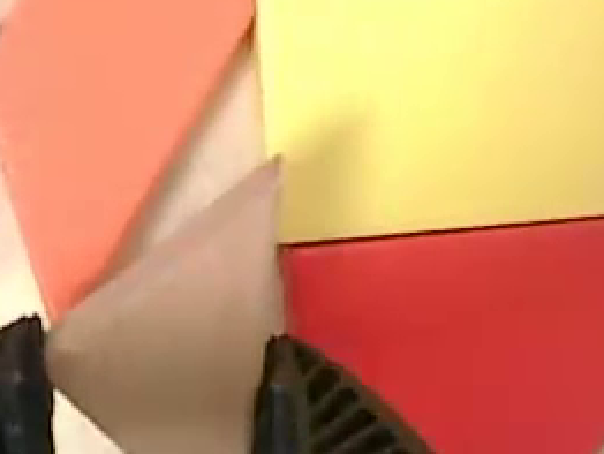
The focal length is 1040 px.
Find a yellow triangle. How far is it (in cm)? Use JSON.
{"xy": [455, 79], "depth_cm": 12.6}
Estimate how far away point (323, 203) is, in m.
0.128
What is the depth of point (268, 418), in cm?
11.3
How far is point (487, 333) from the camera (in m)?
0.133
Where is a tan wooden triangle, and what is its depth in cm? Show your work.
Pixel: (157, 356)
Edge pixels: (59, 322), (261, 358)
Span in pixels = √((261 - 59)² + (358 - 322)²) = 205 px
Actual span ≈ 2.4 cm
Depth = focal length · actual span / span in pixels = 1040 · 2.4 / 205 = 12.2 cm
